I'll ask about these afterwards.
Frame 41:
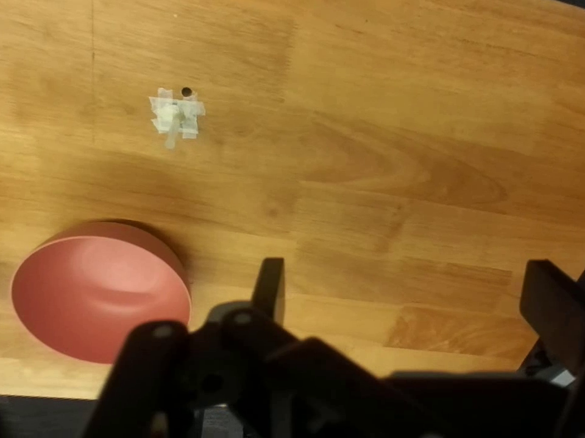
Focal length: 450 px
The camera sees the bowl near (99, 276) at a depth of 513mm.
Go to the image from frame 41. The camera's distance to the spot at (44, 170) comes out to 449mm.
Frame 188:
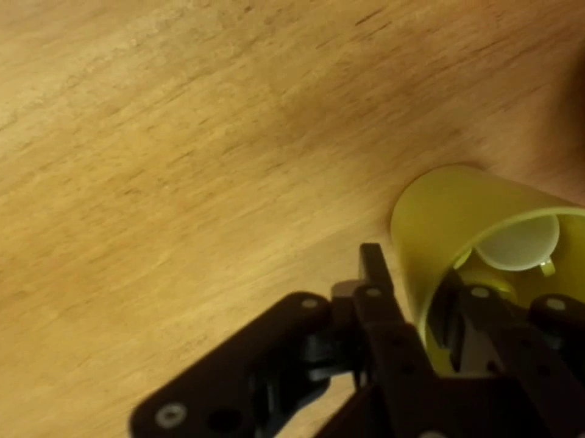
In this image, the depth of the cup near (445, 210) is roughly 168mm.
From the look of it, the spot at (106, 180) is 199mm from the camera.
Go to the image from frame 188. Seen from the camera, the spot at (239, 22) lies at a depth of 176mm.
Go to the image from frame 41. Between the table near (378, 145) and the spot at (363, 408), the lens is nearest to the spot at (363, 408).
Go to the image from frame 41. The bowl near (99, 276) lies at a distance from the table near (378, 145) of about 339mm.
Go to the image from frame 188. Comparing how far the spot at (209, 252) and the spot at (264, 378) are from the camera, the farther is the spot at (209, 252).
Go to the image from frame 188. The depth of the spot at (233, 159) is 199mm.
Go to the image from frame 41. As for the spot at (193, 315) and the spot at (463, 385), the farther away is the spot at (193, 315).
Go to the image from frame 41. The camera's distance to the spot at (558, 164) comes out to 475mm.
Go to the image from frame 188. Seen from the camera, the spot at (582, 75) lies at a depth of 196mm.
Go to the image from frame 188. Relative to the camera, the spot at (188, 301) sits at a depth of 227mm.
